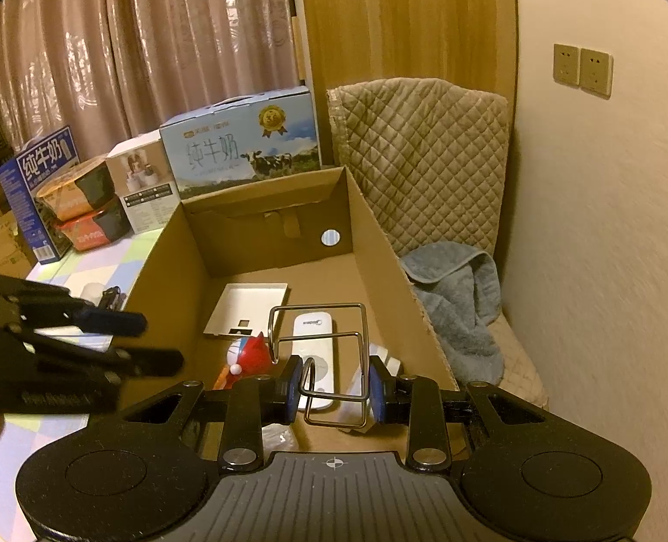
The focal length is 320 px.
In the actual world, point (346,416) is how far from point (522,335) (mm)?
769
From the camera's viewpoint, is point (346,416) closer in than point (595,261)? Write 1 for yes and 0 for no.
1
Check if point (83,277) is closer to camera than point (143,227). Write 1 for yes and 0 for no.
1
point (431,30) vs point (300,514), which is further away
point (431,30)
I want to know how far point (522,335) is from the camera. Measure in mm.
805
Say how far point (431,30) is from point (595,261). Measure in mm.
595
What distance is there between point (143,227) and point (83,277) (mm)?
165
